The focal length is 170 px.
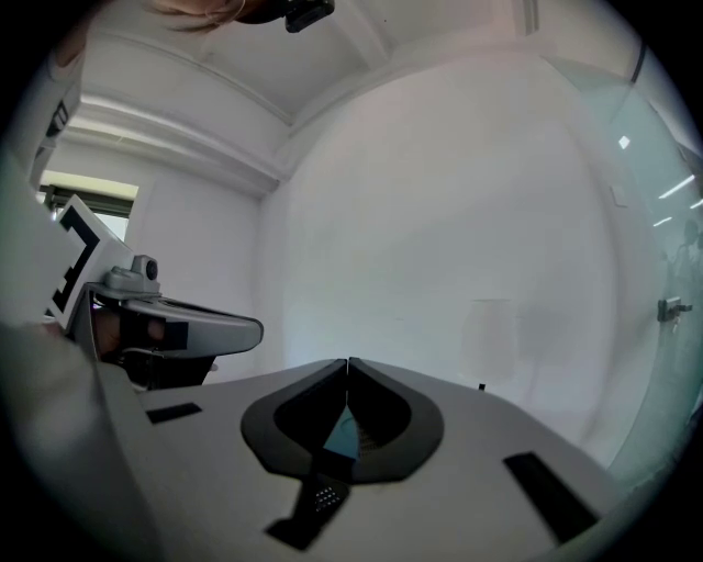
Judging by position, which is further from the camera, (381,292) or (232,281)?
(232,281)

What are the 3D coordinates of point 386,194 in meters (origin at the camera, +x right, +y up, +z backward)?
(0.148, 0.374, -0.678)

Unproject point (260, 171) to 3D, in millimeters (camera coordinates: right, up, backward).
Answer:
(-714, 841, -1064)

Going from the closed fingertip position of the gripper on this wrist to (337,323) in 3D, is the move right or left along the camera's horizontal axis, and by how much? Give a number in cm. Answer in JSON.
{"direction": "left", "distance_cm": 6.4}

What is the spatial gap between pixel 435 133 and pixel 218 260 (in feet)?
5.290

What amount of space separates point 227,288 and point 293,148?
129.0 centimetres

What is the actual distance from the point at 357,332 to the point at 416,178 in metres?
0.711

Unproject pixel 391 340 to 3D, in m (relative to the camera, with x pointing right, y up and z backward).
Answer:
(0.157, -0.246, -0.634)

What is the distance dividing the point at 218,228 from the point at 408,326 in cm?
150.3

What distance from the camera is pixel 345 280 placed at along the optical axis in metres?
0.775

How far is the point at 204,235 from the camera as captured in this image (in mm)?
1006

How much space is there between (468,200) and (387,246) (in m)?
0.359

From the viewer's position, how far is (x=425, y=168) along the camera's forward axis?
1.907 ft

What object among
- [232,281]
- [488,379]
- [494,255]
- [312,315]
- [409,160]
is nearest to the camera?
[488,379]

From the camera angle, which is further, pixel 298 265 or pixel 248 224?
pixel 248 224

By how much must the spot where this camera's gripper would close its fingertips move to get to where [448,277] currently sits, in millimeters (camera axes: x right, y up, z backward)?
(343, 61, -426)

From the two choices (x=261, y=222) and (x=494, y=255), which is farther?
(x=261, y=222)

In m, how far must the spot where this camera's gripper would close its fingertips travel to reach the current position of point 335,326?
0.713

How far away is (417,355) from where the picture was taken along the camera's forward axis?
22.54 inches

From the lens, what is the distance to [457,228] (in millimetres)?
519

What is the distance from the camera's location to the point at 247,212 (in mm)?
1294

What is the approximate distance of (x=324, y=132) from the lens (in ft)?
3.127

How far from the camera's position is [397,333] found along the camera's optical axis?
2.046 feet

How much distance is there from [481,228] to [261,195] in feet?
5.466

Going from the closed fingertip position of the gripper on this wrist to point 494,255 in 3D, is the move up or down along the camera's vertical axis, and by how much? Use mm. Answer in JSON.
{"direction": "up", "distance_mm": 134}

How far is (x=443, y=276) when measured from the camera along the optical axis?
21.40 inches

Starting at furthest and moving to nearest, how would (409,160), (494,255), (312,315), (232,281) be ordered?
(232,281)
(312,315)
(409,160)
(494,255)
